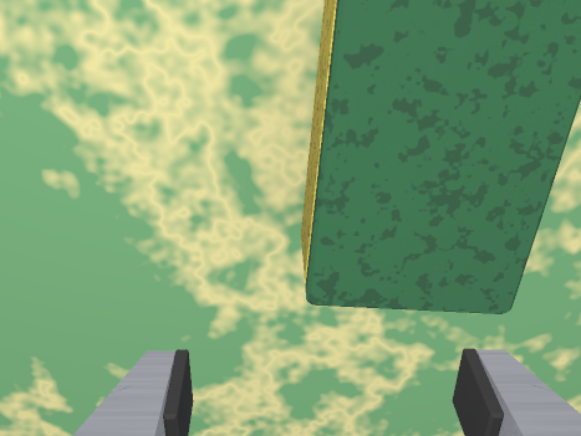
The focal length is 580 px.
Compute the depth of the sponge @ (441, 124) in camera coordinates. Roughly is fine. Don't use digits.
thirteen centimetres

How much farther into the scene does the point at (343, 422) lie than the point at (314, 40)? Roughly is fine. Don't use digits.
eight centimetres

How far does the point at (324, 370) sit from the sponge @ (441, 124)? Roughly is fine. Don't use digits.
twelve centimetres

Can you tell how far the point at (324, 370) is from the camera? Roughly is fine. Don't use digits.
twenty-two centimetres

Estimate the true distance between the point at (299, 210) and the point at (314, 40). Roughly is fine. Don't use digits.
five centimetres

